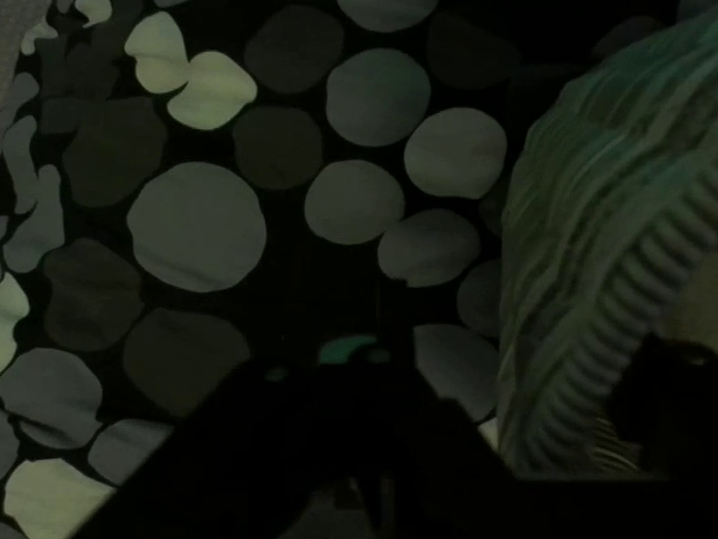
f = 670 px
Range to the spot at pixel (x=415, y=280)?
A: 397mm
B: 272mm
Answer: A
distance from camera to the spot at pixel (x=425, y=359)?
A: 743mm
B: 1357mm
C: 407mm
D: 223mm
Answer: C
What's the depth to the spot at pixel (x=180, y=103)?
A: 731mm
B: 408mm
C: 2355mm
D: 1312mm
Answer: B
